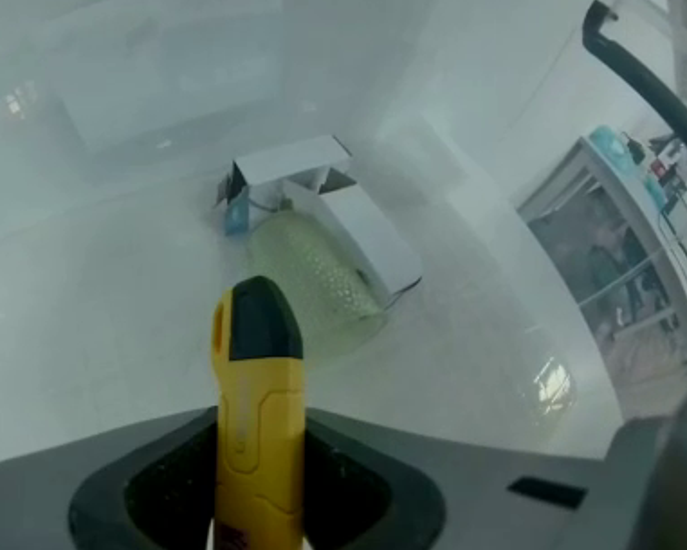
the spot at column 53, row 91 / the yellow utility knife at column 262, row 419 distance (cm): 25.8
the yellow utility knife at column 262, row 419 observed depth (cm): 7.9
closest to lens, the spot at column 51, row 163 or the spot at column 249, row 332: spot at column 249, row 332
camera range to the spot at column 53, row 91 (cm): 10.0
